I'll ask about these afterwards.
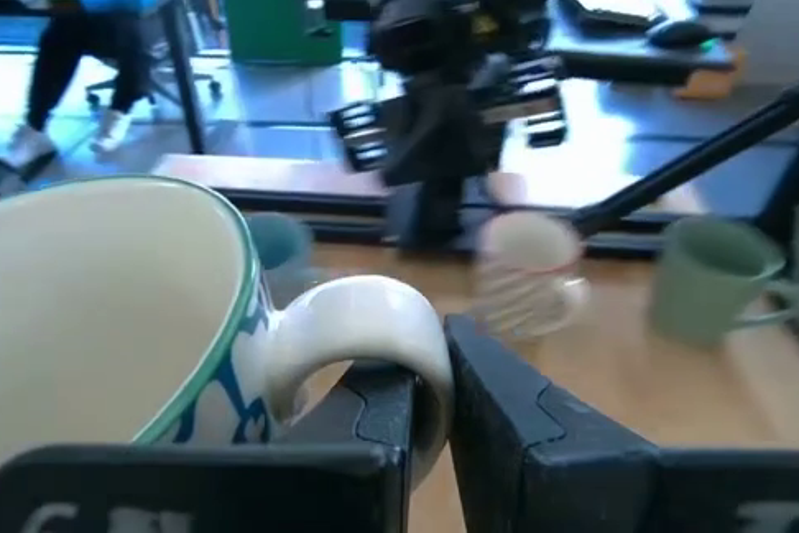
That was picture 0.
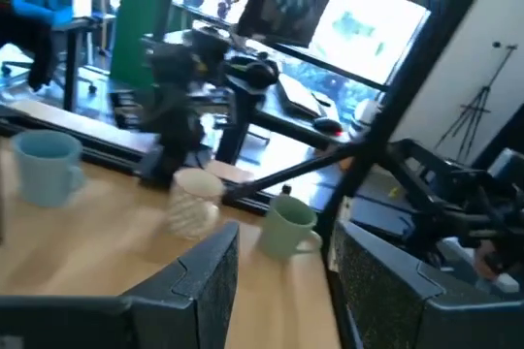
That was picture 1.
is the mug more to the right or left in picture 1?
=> left
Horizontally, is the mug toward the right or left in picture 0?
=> right
